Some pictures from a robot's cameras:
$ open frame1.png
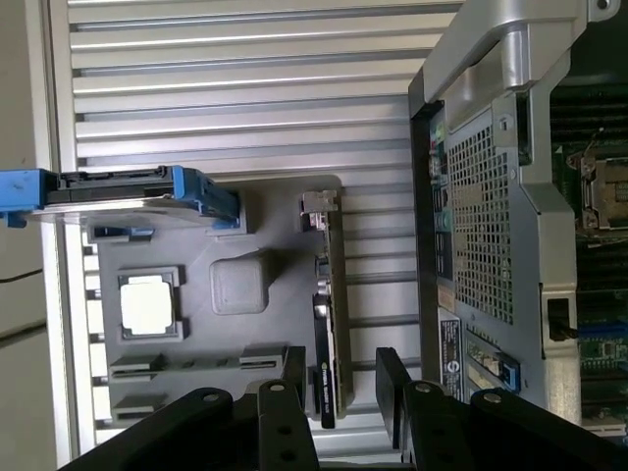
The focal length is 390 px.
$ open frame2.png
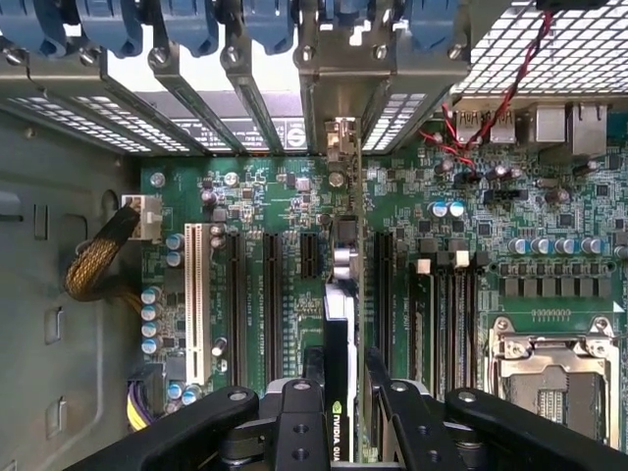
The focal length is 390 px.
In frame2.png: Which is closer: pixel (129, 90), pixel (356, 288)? Comparing how far pixel (129, 90) and pixel (356, 288) are from the camera, the nearer is pixel (129, 90).
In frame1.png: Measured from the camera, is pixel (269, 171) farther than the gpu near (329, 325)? Yes.
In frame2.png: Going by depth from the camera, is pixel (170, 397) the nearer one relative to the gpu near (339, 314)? No.
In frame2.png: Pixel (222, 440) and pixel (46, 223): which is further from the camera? Comparing how far pixel (222, 440) and pixel (46, 223) are from the camera, the farther is pixel (46, 223).
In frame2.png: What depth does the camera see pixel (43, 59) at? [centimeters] Pixel (43, 59) sits 10.5 cm from the camera.
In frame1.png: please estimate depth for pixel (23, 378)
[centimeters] Looking through the camera, pixel (23, 378) is about 122.2 cm away.
